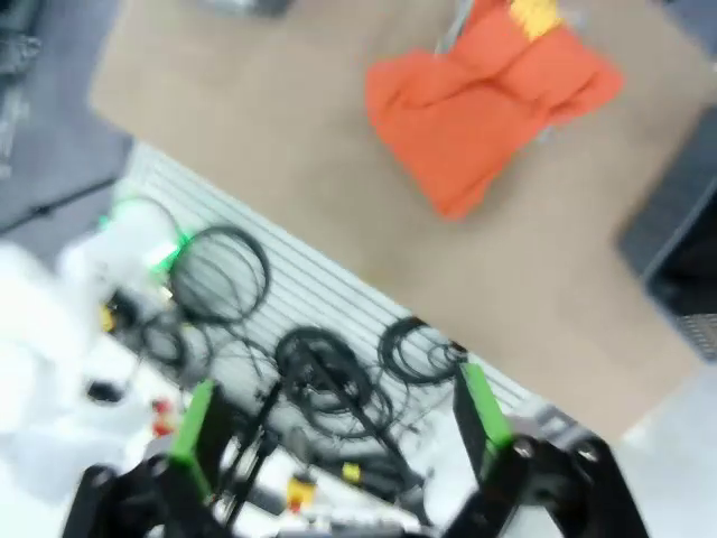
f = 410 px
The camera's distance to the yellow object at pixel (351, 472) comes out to thirty-eight inches.
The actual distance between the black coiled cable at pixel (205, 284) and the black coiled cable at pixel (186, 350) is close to eight inches.
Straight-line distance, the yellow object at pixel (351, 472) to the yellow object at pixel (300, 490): five inches.
